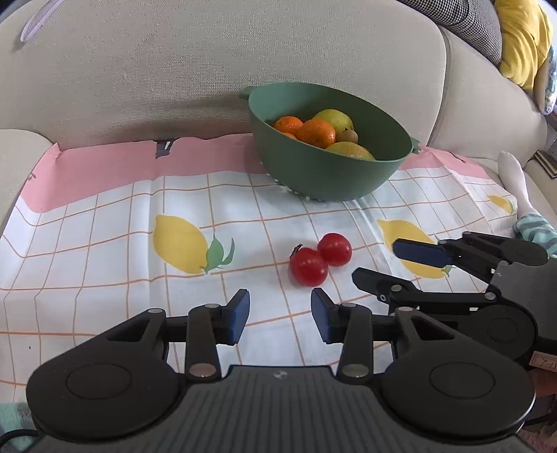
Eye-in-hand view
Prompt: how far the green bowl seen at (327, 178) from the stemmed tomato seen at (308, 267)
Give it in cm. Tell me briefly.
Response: approx 8.6 centimeters

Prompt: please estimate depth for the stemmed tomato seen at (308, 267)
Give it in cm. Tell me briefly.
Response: The depth is 21.2 centimeters.

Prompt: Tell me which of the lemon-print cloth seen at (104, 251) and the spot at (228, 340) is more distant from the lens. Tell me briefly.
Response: The lemon-print cloth seen at (104, 251) is further away.

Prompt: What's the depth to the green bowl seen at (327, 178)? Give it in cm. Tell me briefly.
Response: Estimated at 23.9 centimeters.

